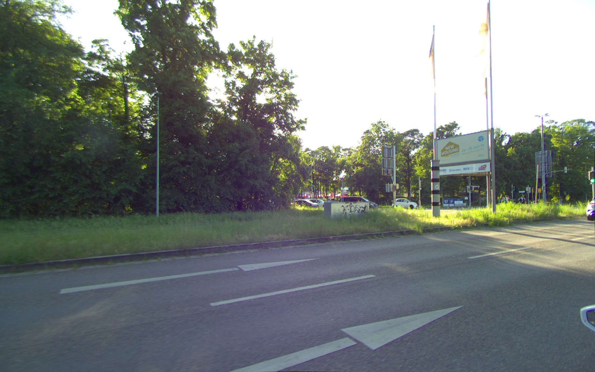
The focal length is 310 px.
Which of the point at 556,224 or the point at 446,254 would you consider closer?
the point at 446,254

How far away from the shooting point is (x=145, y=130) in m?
27.6

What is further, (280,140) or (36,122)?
(280,140)

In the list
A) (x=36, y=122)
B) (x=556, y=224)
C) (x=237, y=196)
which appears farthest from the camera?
(x=237, y=196)

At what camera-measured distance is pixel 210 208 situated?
24.8 m

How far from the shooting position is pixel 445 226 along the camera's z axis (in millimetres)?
12523

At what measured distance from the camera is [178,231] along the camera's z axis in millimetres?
8360

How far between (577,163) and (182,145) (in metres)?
96.3

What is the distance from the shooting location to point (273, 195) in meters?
30.2

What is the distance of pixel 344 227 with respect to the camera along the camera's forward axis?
10276 millimetres

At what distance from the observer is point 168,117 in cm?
2107

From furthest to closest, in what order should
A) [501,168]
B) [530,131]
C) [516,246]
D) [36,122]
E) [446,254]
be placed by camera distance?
[530,131], [501,168], [36,122], [516,246], [446,254]

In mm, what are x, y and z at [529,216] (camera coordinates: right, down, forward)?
(12557, 1478, 16707)

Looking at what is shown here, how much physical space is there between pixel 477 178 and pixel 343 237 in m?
67.0

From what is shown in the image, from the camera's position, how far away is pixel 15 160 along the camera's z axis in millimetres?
17653

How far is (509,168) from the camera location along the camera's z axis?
64.5 meters

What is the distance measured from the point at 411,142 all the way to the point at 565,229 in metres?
70.4

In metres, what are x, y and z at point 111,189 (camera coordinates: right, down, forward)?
(-12.18, 0.09, 19.68)

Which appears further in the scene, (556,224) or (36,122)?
(36,122)

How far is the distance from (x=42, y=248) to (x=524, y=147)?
82250mm

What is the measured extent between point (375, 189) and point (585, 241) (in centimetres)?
6008

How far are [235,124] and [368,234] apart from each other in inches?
762

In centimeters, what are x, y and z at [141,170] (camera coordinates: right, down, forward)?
(-1296, -142, 2494)
